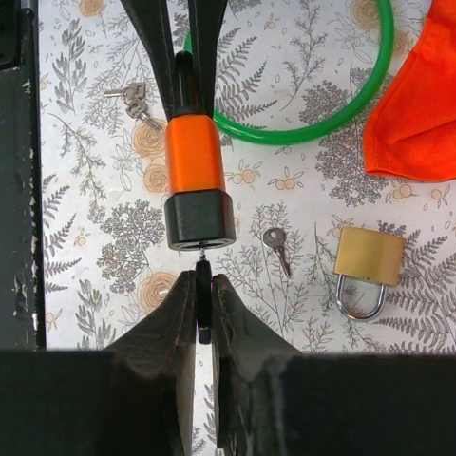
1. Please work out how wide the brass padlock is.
Approx. 0.047 metres.
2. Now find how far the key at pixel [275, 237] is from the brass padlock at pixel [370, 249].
Approx. 0.076 metres.
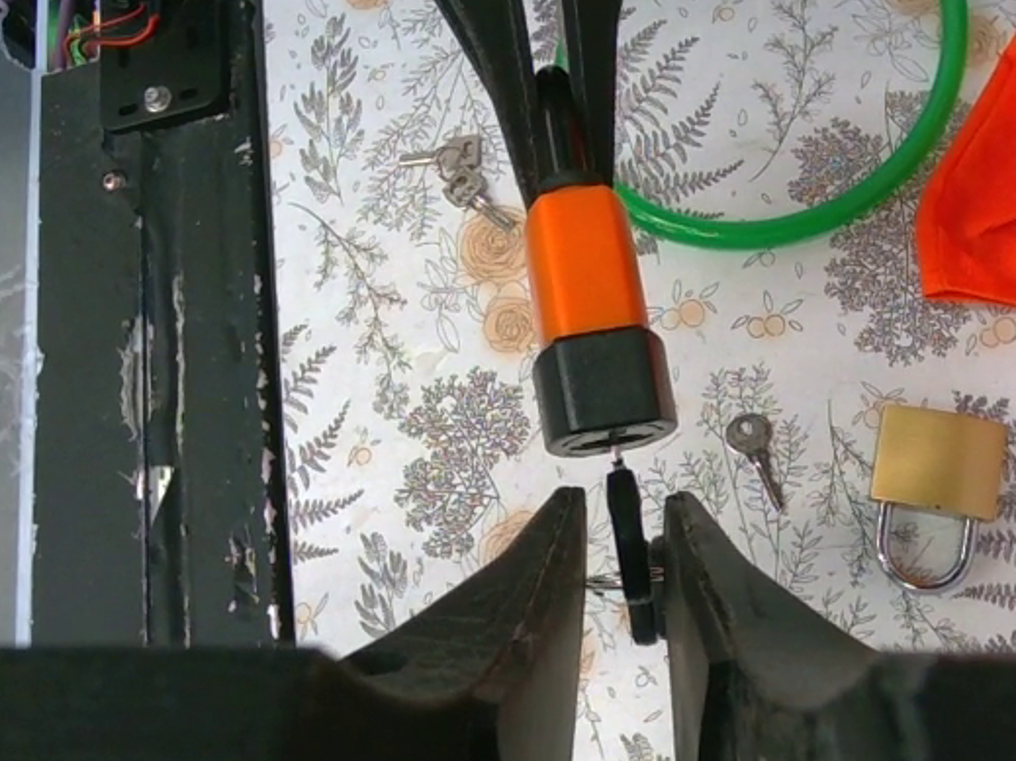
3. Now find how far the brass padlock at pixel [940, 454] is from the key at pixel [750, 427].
Approx. 0.077 metres.
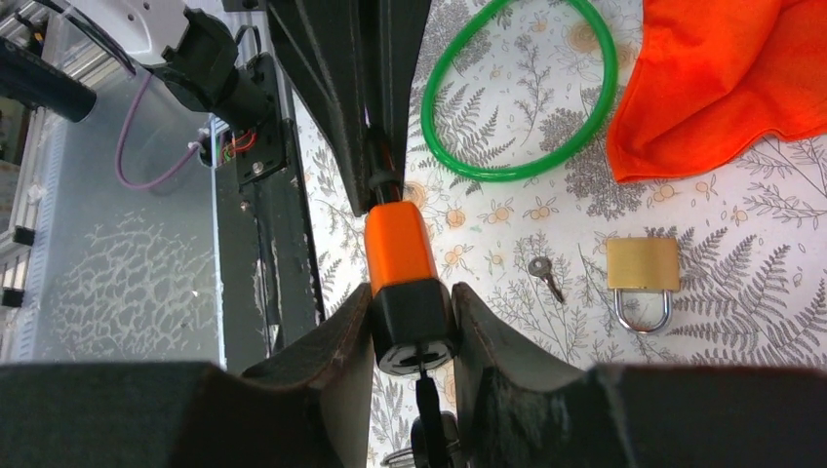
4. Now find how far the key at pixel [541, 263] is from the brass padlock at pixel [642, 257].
Approx. 0.076 metres.
